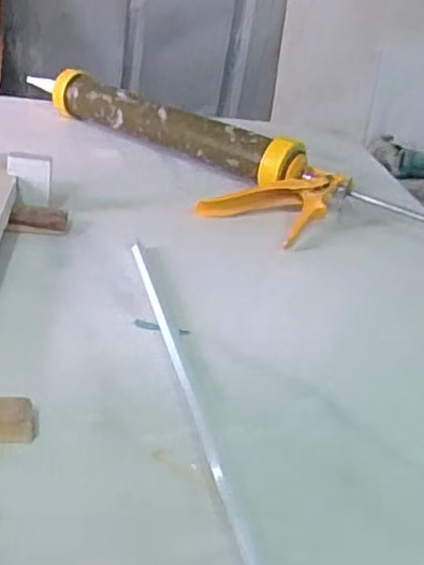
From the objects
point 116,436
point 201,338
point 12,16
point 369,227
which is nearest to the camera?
point 116,436

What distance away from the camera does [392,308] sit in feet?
1.910

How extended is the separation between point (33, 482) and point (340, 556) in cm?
16.7

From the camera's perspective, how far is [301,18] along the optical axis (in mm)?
1509

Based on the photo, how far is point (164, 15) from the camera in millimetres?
1521

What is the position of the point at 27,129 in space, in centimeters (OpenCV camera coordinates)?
(-25.6, -21.1, 89.8)

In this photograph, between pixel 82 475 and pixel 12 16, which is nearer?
pixel 82 475

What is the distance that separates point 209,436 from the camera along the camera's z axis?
410 mm

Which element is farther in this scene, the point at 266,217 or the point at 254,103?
the point at 254,103

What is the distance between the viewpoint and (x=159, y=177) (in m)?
0.790

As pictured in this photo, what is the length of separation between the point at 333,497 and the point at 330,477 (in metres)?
0.016

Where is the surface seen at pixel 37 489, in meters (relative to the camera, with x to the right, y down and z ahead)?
(-0.096, 0.113, 0.352)

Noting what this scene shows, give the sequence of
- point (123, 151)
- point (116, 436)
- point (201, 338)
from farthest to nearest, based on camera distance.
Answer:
point (123, 151) → point (201, 338) → point (116, 436)

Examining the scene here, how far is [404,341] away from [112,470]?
0.276m

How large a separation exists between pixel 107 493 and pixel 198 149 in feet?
1.769

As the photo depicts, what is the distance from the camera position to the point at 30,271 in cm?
55.2

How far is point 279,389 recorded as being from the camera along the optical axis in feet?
1.517

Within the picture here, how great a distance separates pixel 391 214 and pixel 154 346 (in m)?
0.370

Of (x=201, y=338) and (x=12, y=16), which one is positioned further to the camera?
(x=12, y=16)

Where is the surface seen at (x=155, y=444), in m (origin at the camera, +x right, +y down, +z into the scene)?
(-0.035, 0.098, 0.396)

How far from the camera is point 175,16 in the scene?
5.002 feet

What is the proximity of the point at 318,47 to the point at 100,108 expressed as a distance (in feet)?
2.627

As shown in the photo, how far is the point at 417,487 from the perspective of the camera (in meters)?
0.402
